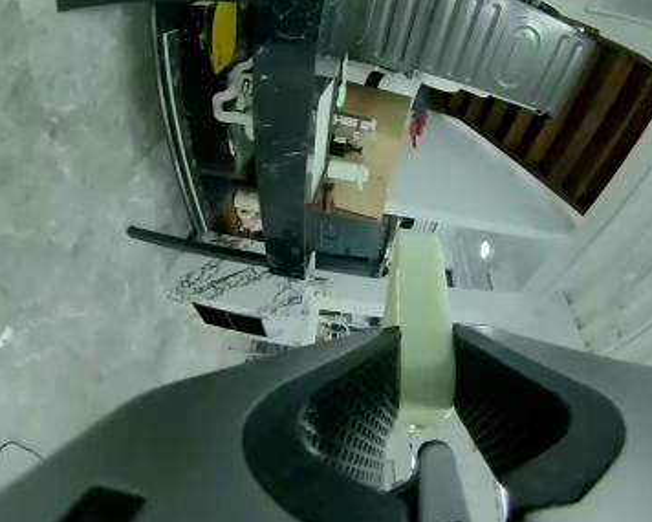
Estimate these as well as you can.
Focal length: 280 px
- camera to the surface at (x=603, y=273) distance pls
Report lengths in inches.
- 60.5 inches
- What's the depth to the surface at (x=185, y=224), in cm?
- 188.4 centimetres
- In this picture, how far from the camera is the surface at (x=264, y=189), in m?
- 0.914 metres
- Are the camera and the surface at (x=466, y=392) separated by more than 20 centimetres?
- nope
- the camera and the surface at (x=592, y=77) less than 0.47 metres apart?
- nope
